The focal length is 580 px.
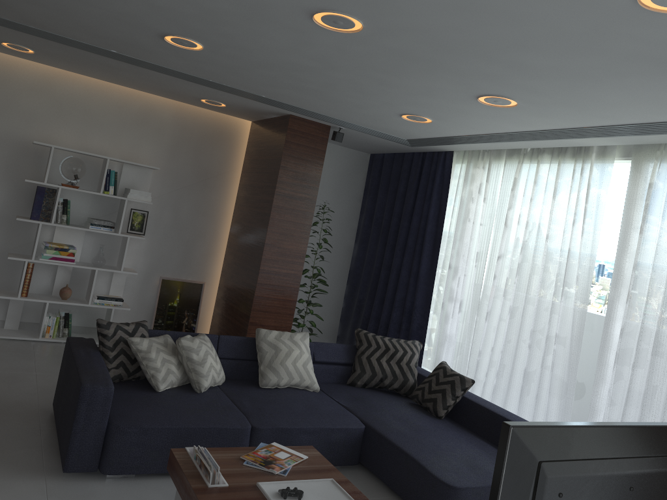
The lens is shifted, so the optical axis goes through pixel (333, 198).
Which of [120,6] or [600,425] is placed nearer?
[600,425]

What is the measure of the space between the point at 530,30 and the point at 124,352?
3074 mm

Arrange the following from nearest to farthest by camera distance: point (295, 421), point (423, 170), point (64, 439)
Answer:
point (64, 439) → point (295, 421) → point (423, 170)

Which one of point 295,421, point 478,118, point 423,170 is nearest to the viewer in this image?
point 295,421

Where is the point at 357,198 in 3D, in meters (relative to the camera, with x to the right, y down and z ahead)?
(0.30, 0.00, 7.15)

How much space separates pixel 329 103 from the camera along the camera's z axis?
15.5 feet

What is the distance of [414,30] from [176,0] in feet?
4.04

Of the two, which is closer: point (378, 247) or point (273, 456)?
point (273, 456)

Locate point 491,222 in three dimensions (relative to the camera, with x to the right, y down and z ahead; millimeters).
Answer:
(1459, 219, 5315)

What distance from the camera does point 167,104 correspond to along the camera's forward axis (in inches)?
240

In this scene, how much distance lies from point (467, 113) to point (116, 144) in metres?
3.62

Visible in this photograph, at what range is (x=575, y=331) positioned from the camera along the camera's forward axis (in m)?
4.36

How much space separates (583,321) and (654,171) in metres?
1.21

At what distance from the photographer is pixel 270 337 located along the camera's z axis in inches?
172

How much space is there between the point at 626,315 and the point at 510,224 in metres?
1.36

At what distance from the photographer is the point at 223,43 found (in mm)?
3565

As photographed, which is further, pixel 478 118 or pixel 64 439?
pixel 478 118

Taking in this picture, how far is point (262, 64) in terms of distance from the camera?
12.8 ft

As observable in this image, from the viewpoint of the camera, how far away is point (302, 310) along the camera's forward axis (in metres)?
6.48

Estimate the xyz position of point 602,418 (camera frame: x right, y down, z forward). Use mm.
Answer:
(1869, 1525, 3992)

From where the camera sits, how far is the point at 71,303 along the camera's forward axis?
5.47 m

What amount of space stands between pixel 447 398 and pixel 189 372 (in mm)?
1890

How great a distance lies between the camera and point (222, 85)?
481 centimetres
